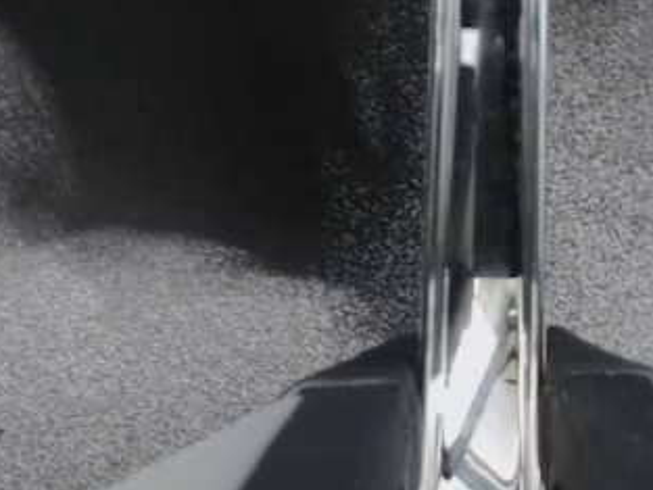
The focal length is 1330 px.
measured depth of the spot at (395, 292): 179 mm.
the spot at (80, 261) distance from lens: 167 mm.
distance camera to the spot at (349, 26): 158 mm.
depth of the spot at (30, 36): 151 mm.
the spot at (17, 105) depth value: 155 mm.
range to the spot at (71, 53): 153 mm.
